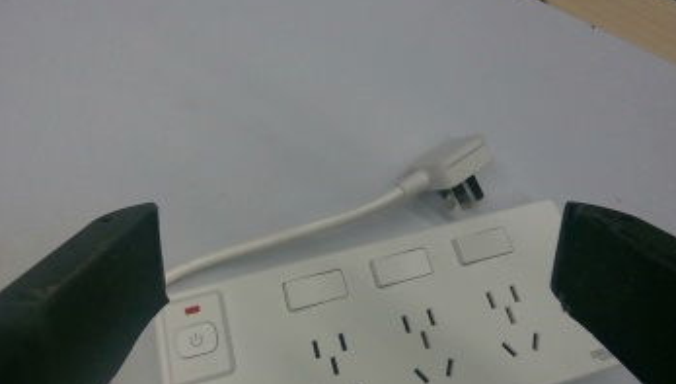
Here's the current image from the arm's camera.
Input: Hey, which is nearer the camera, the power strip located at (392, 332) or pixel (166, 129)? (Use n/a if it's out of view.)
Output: the power strip located at (392, 332)
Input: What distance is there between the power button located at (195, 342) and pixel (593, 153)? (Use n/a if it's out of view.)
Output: 256 millimeters
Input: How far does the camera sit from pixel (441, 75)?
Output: 286 millimeters
